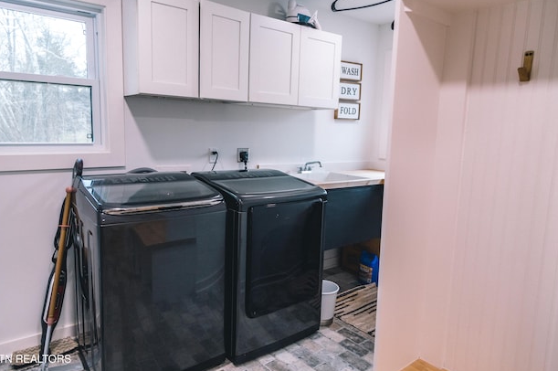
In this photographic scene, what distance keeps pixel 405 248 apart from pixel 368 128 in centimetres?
252

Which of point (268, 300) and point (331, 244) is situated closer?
point (268, 300)

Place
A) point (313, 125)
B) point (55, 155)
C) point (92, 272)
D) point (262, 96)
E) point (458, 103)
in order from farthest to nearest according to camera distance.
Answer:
point (313, 125) → point (262, 96) → point (55, 155) → point (92, 272) → point (458, 103)

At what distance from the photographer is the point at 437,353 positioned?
159 cm

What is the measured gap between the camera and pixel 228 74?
2418mm

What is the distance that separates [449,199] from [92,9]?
2.22 meters

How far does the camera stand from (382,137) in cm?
375

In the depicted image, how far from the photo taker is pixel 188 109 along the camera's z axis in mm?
2598

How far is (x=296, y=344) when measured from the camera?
2308 millimetres

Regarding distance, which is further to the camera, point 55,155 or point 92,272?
point 55,155

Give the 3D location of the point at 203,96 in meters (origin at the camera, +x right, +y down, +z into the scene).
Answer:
(-0.47, -0.55, 2.32)

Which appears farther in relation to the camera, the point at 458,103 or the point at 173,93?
the point at 173,93

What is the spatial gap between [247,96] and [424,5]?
4.60 ft

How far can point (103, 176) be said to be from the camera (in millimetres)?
2074

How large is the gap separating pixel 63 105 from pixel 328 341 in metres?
2.18

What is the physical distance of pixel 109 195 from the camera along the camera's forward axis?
1732mm

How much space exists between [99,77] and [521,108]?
224cm

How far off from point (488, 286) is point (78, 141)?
2322mm

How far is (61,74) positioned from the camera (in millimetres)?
2229

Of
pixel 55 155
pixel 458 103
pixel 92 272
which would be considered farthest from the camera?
pixel 55 155

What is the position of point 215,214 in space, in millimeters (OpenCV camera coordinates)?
(-327, 147, 1911)

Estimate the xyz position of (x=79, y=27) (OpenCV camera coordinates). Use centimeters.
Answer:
(-120, -95, 226)

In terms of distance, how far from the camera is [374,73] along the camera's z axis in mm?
3746
